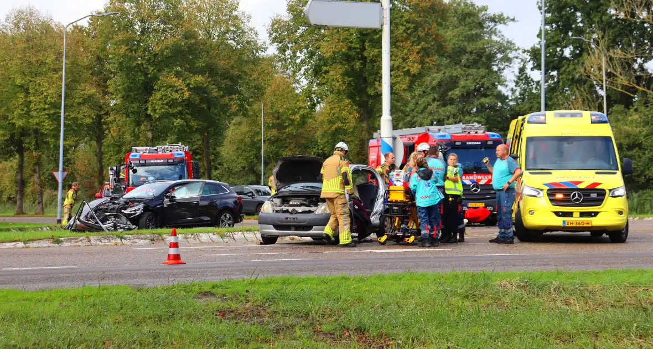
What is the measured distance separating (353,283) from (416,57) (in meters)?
29.6

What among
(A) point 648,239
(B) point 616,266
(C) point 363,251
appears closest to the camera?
(B) point 616,266

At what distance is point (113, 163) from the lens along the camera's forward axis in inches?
2512

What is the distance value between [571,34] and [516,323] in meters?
46.2

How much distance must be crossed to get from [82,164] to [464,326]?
73531 mm

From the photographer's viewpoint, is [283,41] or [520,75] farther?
[520,75]

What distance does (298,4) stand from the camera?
41656 millimetres

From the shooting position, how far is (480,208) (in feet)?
75.4

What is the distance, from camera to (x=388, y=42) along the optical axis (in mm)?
20328

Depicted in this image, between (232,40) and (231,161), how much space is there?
20645 millimetres

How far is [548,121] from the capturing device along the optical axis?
54.5ft

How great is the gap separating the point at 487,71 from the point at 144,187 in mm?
40741

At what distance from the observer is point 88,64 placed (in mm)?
49594

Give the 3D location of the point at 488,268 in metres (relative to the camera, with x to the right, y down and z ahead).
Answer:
(2.20, 1.28, 10.68)

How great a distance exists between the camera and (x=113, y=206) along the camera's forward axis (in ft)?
66.2

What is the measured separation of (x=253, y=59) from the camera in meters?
52.8

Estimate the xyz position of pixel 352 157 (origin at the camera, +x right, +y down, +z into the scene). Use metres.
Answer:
(2.01, -1.29, 60.28)

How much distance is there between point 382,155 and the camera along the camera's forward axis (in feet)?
63.2

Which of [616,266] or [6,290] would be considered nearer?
[6,290]

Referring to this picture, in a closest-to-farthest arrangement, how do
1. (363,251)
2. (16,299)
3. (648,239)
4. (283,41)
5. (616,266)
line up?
(16,299), (616,266), (363,251), (648,239), (283,41)

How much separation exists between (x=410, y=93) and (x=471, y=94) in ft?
46.1

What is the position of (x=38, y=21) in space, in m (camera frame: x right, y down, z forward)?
(-17.95, -9.50, 49.12)

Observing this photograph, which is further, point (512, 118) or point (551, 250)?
point (512, 118)
